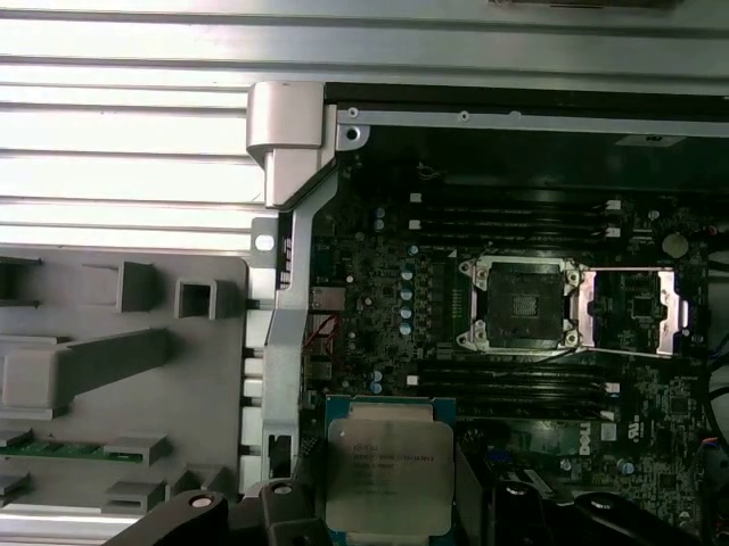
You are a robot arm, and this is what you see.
Hey, which is nearer the camera, the cpu at (387, 478) or the open socket at (522, 302)?
[A] the open socket [B] the cpu
=> [B] the cpu
Hey, which is nearer the camera, point (535, 91) or point (161, 283)?
[A] point (161, 283) [B] point (535, 91)
=> [B] point (535, 91)
Hey, which is nearer the camera, point (35, 395) or point (553, 321)?
[A] point (553, 321) [B] point (35, 395)
=> [B] point (35, 395)
I want to know how far point (408, 29) is from the camera.
[A] 25.9 cm [B] 37.4 cm
=> [B] 37.4 cm
Tell me the distance between the open socket at (522, 302) and the cpu at (387, 478).
[A] 45.3 cm [B] 89.3 cm [C] 176.0 cm [D] 23.0 cm
=> [D] 23.0 cm
What's the z-distance of point (96, 287) from the camera?
[A] 19.0 cm [B] 36.6 cm [C] 5.1 cm [D] 9.8 cm
=> [B] 36.6 cm
Point (408, 29) and point (553, 321): distance?
[A] 80.6 cm [B] 46.3 cm [C] 26.6 cm [D] 140.2 cm
=> [C] 26.6 cm
At what distance from the camera does point (34, 225) appear?
[A] 37.7 cm [B] 19.1 cm
=> [A] 37.7 cm
